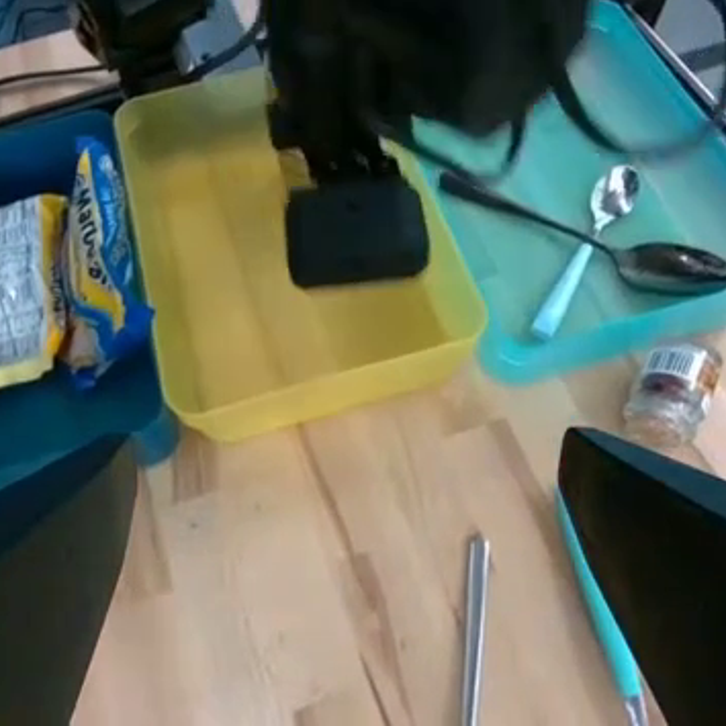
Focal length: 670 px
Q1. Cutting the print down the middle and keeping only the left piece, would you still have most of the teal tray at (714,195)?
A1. No.

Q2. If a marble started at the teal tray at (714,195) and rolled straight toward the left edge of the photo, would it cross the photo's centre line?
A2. Yes.

